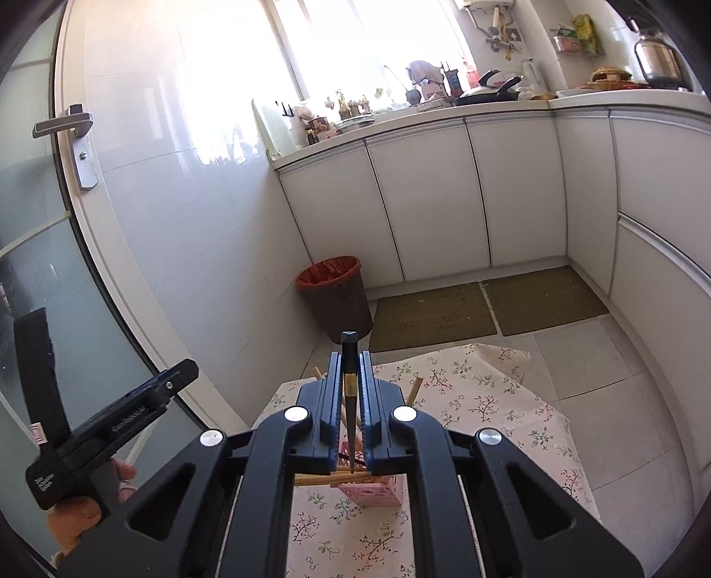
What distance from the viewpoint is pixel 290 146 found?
118.6 centimetres

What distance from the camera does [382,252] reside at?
119.7 centimetres

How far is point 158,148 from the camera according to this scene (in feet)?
1.691

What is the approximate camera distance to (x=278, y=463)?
0.059 m

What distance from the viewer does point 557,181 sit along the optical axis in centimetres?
82.9

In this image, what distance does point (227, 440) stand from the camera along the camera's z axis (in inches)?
2.60

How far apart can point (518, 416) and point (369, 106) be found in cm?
166.8

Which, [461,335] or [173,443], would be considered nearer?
[173,443]

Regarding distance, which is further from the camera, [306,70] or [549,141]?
[306,70]

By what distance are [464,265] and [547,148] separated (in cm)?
65.9

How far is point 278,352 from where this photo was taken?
0.943m

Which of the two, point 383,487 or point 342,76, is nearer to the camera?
point 383,487

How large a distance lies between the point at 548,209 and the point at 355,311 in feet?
3.106

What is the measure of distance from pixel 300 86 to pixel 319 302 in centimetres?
144.9

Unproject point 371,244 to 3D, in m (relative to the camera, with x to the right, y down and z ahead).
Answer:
(0.092, -0.217, 1.183)

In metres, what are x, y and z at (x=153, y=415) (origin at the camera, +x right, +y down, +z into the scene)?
(-0.121, 0.074, 0.124)

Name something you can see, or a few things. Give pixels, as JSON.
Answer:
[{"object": "gold band", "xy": [350, 378]}]

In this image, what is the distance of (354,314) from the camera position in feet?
3.568
